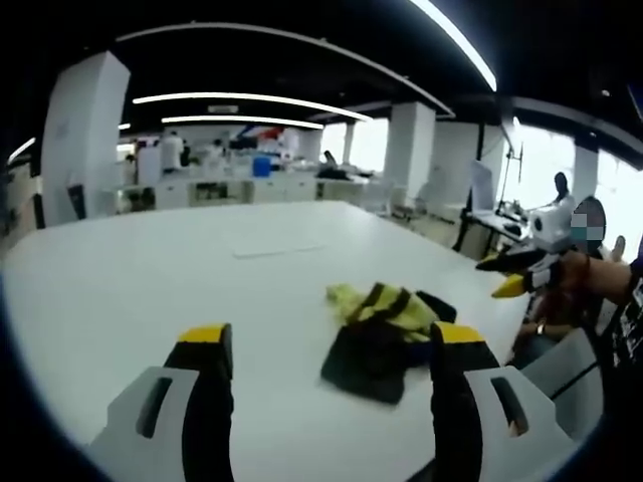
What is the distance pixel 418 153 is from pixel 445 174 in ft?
3.168

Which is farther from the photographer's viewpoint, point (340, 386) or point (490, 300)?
point (490, 300)

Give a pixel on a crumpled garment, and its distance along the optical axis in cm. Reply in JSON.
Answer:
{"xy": [380, 336], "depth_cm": 26.6}

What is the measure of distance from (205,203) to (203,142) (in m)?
2.818

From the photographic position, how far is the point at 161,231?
598 mm

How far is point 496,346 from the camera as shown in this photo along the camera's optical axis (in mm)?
277

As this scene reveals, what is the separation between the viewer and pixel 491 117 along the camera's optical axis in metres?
3.168

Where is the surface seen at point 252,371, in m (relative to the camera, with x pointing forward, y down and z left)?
(0.234, 0.181, 0.104)

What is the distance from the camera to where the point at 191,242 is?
0.560 m

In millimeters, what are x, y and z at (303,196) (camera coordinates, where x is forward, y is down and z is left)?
(2596, -500, 321)

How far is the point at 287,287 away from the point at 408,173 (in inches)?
168.52

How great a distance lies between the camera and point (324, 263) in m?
0.555

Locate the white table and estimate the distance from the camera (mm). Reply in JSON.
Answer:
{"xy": [152, 281], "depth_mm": 351}

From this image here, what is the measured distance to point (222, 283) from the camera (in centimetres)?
40.9

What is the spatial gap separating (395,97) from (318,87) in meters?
1.753

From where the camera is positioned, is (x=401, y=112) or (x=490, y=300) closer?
(x=490, y=300)

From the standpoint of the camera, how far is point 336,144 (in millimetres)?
5953

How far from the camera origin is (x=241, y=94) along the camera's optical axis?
361.3cm

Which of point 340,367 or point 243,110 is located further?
point 243,110
